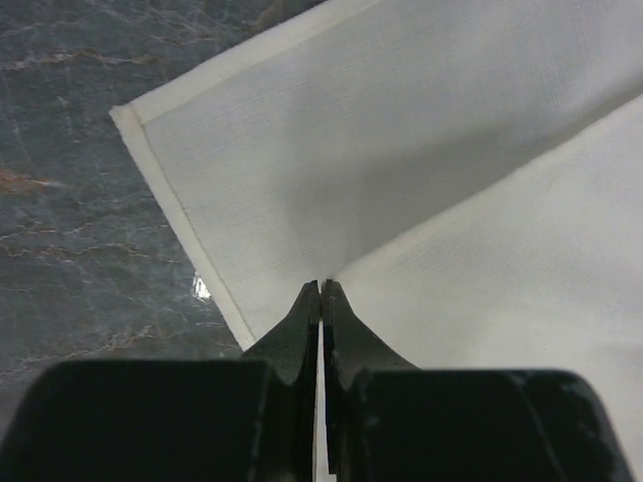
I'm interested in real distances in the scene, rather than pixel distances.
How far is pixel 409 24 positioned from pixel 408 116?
0.122 feet

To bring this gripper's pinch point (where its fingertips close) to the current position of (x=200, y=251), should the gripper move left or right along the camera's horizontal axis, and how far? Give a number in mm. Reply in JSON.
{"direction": "left", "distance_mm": 60}

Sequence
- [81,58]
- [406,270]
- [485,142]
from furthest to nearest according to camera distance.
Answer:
[406,270] → [485,142] → [81,58]

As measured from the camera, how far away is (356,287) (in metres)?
0.207

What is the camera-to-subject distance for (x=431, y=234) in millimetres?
199

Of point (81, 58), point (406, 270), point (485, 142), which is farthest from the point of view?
point (406, 270)

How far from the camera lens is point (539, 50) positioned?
170 mm

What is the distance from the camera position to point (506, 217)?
19.9cm

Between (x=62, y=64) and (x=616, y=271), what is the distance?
0.942ft

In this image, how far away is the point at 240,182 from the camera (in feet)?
0.596

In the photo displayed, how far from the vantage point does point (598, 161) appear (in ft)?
0.627

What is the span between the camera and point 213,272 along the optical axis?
0.648 ft

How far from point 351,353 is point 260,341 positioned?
22 mm

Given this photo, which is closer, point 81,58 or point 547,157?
point 81,58

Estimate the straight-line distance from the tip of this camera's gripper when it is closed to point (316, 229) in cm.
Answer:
5.1

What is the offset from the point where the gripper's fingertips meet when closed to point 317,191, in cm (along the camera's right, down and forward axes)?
(-0.3, -4.3, 3.7)

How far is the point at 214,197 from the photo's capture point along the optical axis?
0.601 feet

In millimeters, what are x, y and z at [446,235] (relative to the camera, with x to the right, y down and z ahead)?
(60, -4, 199)

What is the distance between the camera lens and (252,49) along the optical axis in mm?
162

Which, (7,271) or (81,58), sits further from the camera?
(7,271)

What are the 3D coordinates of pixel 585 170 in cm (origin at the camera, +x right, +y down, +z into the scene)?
(12.7, -3.6, 19.3)

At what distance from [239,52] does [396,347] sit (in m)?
0.169

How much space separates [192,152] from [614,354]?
266 millimetres

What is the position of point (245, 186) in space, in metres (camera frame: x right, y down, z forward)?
(-0.038, -0.026, 0.183)

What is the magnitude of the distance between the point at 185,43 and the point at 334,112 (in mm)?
67

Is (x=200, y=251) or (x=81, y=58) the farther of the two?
(x=200, y=251)

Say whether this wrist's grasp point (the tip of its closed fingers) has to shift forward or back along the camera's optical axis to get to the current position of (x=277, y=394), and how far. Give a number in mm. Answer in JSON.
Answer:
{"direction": "back", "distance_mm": 107}
